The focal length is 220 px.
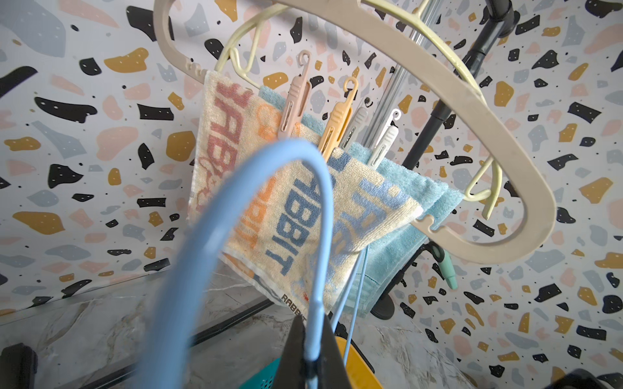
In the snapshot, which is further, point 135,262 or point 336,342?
point 135,262

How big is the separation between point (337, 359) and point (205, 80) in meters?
0.29

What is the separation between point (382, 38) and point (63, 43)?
15.29 inches

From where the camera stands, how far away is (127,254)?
49.1cm

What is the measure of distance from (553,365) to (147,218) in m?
1.03

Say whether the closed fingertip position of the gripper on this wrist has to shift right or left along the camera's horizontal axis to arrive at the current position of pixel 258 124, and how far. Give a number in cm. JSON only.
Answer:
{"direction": "left", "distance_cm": 5.6}

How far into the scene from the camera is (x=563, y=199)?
0.51 meters

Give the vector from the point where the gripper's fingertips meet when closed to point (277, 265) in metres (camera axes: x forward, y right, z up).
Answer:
(0.208, -0.042, -0.032)

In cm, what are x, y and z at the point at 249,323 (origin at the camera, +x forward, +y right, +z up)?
(54.6, -14.7, -28.4)

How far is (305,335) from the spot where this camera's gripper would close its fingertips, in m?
0.02

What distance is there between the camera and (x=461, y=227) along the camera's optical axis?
646 millimetres

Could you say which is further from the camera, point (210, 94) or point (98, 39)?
point (98, 39)

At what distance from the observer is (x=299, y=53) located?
48.5 cm

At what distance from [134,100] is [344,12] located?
36.6 cm

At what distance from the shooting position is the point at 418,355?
0.65 m

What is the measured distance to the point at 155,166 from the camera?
1.393 feet

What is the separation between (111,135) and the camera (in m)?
0.35

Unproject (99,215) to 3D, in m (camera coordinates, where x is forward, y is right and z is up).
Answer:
(0.409, -0.393, -0.023)

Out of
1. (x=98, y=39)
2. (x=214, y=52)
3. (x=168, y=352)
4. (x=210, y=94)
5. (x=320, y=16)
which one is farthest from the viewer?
(x=214, y=52)

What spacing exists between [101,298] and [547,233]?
2.372ft

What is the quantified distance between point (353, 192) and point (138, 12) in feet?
1.22

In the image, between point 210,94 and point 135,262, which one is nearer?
point 210,94

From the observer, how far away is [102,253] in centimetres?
45.4

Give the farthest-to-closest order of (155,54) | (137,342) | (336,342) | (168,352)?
(137,342), (155,54), (336,342), (168,352)

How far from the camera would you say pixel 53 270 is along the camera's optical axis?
1.358ft

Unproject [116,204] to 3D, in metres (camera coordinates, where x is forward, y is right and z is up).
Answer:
(0.415, -0.365, -0.003)

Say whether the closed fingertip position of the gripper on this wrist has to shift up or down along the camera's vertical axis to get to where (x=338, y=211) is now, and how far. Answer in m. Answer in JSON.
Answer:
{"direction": "up", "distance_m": 0.041}
